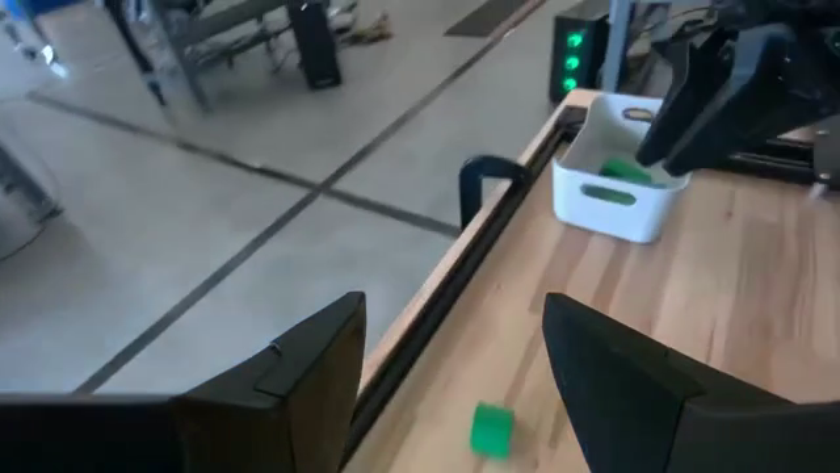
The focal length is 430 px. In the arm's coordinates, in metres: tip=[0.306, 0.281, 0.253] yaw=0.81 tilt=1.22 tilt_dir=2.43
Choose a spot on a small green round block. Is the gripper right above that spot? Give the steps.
Small green round block: pixel (491, 434)
Where the gripper would land: below the image
Offset right in the image ≈ 0.008 m
Offset up in the image ≈ 0.083 m
Image right, in the arm's axes = (cos(yaw), sin(yaw)) = (cos(0.81), sin(0.81)) = (0.689, 0.724)
Image up, in the arm's axes = (-sin(yaw), cos(yaw)) = (-0.724, 0.689)
Move = offset right * image right + offset up * image up = 0.008 * (0.689, 0.724) + 0.083 * (-0.724, 0.689) = (-0.055, 0.063) m
Goal = tip + move = (0.306, 0.281) + (-0.055, 0.063) = (0.251, 0.344) m
Length of the move = sqrt((-0.055)^2 + 0.063^2) = 0.084 m
Lined up (within 0.02 m)? 0.084 >= 0.02, so no
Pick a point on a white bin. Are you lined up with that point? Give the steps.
White bin: pixel (625, 216)
Where the gripper would land: below the image
Offset right in the image ≈ 0.183 m
Offset up in the image ≈ 0.302 m
Image right, in the arm's axes = (cos(yaw), sin(yaw)) = (cos(0.81), sin(0.81)) = (0.689, 0.724)
Image up, in the arm's axes = (-sin(yaw), cos(yaw)) = (-0.724, 0.689)
Move = offset right * image right + offset up * image up = 0.183 * (0.689, 0.724) + 0.302 * (-0.724, 0.689) = (-0.093, 0.341) m
Goal = tip + move = (0.306, 0.281) + (-0.093, 0.341) = (0.213, 0.622) m
Length of the move = sqrt((-0.093)^2 + 0.341^2) = 0.353 m
Lined up (within 0.02 m)? 0.353 >= 0.02, so no
